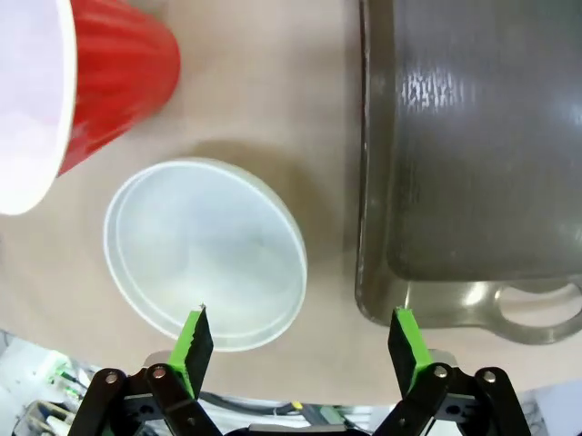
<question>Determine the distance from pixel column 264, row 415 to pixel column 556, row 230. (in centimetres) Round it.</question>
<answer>54</answer>
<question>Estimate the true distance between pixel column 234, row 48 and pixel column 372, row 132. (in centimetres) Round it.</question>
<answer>9</answer>
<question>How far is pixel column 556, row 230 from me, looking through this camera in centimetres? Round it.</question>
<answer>17</answer>
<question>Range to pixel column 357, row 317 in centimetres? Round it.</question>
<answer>22</answer>
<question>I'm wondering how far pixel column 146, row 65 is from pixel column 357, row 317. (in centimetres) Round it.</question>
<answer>20</answer>
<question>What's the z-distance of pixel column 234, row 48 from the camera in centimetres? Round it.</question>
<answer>16</answer>
